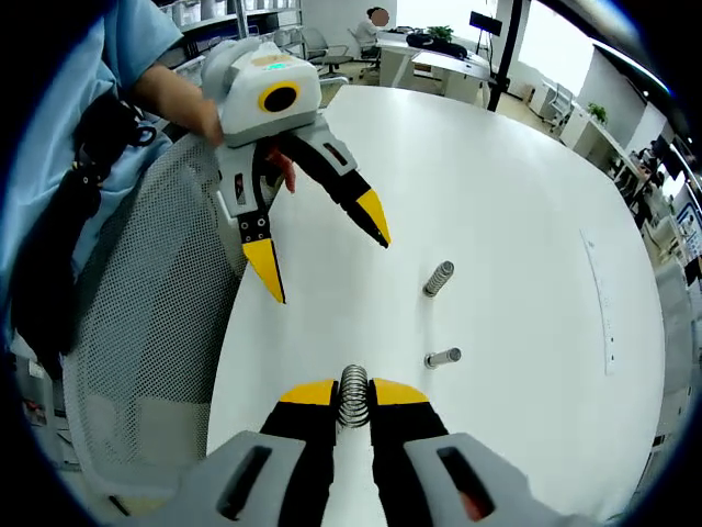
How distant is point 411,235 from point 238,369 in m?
0.25

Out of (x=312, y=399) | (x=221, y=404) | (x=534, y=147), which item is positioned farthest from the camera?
(x=534, y=147)

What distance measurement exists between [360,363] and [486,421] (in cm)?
15.5

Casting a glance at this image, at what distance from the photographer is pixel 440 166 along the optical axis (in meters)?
0.34

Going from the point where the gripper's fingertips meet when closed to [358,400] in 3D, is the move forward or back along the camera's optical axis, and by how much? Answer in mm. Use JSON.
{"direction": "back", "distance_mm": 23}

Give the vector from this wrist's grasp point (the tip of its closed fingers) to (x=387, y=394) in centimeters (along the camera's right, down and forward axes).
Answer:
(1.0, -1.0, -3.8)

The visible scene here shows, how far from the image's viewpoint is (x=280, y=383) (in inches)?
7.94

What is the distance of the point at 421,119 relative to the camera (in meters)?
0.42

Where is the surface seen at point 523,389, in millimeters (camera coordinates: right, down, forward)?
(196, 136, 190)

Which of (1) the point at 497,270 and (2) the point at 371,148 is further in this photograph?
(2) the point at 371,148

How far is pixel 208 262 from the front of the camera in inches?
9.57

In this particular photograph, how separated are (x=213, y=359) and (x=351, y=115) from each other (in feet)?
1.69

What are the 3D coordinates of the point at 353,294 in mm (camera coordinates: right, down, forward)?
(-2, 24, 244)

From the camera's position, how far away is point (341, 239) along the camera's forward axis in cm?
27.4

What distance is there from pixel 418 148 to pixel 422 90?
2646 millimetres

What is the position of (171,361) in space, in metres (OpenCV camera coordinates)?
(-0.202, 0.099, 0.181)

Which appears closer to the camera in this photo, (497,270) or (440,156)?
(497,270)

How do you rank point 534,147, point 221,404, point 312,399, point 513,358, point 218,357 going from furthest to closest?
point 534,147 → point 218,357 → point 513,358 → point 221,404 → point 312,399

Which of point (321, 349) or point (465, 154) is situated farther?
point (465, 154)

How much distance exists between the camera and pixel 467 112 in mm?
470

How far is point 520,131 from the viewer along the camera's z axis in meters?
0.46

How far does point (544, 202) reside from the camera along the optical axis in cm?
32.2

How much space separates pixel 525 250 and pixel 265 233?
335 millimetres

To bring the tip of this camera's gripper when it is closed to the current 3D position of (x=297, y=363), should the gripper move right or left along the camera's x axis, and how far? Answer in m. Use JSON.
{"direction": "left", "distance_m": 0.061}

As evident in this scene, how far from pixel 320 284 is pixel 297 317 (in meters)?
0.04

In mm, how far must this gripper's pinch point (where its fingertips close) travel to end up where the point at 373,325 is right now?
105

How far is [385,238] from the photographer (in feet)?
0.62
